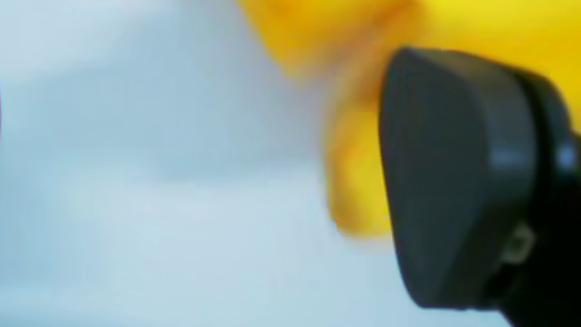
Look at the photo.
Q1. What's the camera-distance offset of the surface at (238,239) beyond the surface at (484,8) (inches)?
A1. Approximately 2.0 in

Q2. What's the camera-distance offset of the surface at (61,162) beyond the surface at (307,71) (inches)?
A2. Approximately 1.4 in

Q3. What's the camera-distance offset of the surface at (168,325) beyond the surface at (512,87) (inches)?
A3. Approximately 7.6 in

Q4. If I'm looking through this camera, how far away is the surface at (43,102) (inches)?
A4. Approximately 9.6 in

